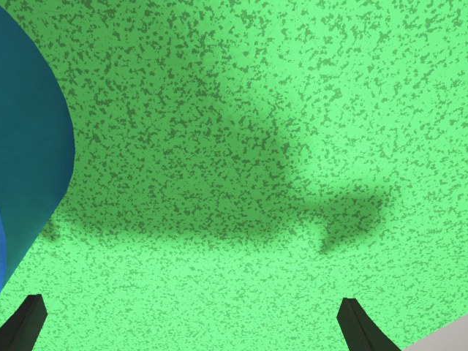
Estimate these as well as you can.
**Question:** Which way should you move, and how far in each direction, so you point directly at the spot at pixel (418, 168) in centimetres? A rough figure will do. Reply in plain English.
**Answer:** 8cm right and 4cm up to line up with the spot at pixel (418, 168).

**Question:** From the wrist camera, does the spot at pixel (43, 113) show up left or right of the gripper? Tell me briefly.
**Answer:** From what I can see, left.

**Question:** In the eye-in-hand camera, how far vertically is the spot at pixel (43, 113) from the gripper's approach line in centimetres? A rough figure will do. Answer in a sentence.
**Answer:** Nudge it 7cm up.

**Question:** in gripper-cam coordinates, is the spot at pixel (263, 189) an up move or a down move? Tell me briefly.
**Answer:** Up, as the camera sees it.

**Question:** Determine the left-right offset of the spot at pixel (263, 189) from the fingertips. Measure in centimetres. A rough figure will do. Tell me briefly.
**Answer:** Best guess: 3cm right.

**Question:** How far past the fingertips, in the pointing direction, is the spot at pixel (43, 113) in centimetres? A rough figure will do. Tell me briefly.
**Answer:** Approximately 1cm.

